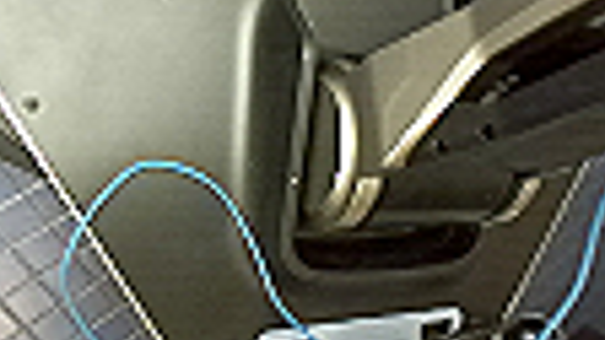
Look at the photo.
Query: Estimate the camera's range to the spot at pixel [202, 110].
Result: 13.9 inches
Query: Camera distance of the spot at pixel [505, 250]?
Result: 19.6 inches
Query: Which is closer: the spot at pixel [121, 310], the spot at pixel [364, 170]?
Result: the spot at pixel [364, 170]
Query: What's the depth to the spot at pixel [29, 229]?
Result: 24.0 inches
